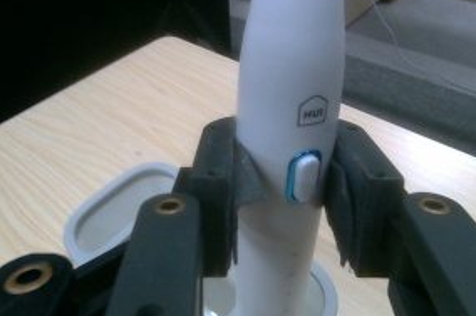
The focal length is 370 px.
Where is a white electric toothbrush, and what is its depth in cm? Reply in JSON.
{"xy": [294, 34], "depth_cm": 7.6}
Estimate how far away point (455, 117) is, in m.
1.420
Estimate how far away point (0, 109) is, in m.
0.945
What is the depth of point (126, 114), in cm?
45.8
